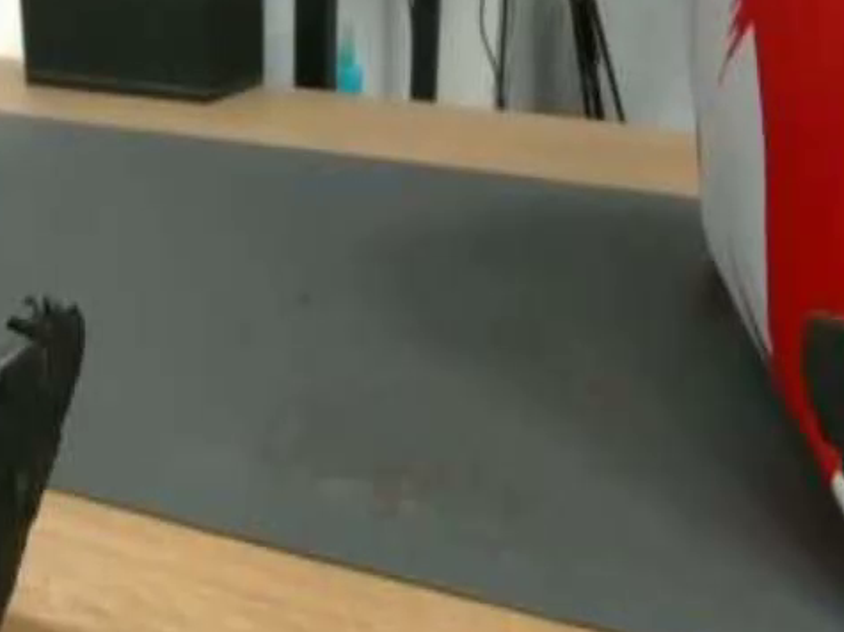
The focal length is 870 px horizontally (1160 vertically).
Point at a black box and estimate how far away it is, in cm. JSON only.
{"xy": [116, 20], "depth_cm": 80.6}
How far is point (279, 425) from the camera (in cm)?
31.6
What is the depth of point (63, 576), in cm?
25.0
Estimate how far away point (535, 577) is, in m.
0.253
